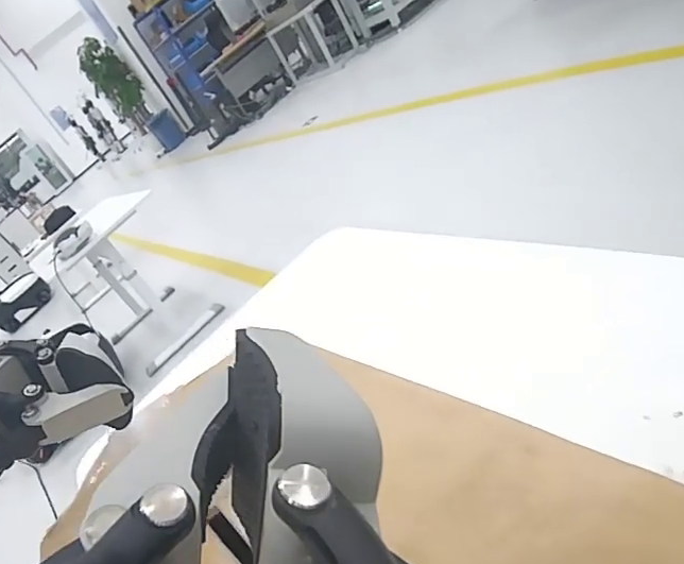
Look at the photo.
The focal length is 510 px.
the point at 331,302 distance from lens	708mm.
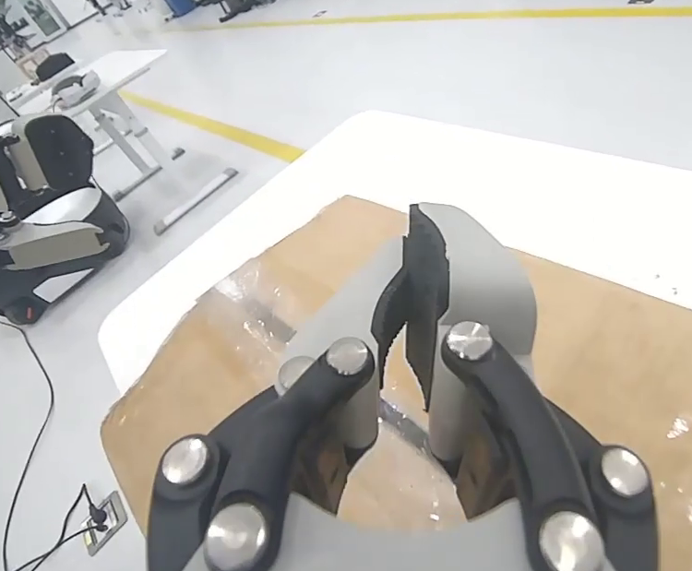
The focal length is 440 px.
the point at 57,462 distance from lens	1481mm.
